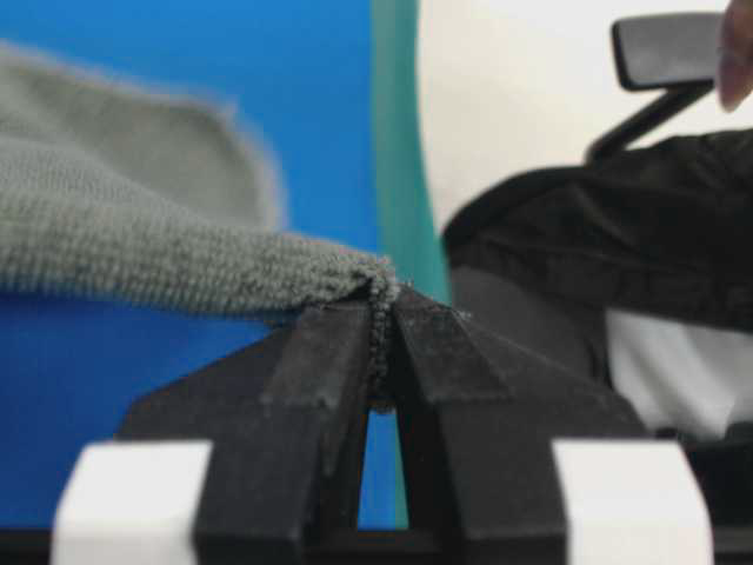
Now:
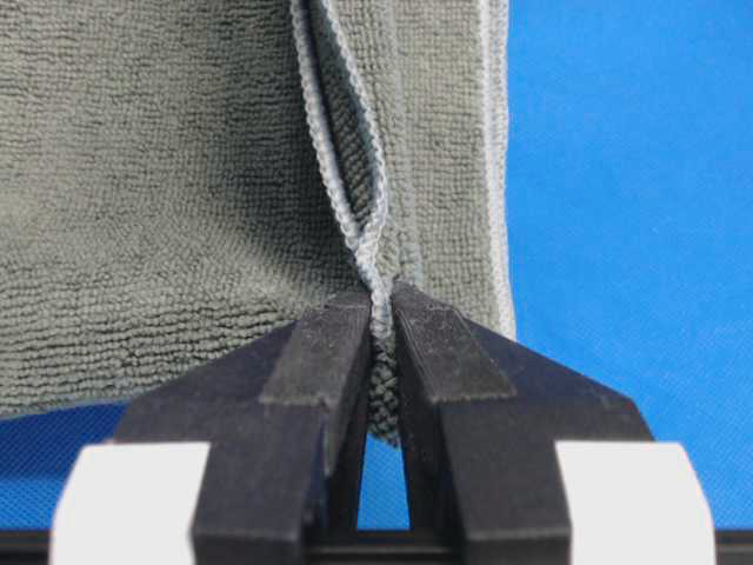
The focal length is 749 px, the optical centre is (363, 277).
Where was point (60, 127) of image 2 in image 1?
out of view
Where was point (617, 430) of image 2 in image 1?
on the gripper
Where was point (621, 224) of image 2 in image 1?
out of view
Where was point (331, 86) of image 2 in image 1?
out of view
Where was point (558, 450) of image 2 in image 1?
on the gripper
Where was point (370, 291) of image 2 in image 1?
moved
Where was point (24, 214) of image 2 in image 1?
out of view
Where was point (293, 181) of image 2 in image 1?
out of view
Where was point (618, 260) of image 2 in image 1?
out of view
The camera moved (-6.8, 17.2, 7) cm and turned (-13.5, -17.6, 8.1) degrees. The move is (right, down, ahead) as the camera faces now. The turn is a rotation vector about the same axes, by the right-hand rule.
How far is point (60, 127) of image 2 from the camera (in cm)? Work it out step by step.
In image 1: out of view, so can't triangulate
Depth ≈ 17.7 cm
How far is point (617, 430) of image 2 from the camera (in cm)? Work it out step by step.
In image 1: it moves with the camera, so can't triangulate
Depth ≈ 7.5 cm
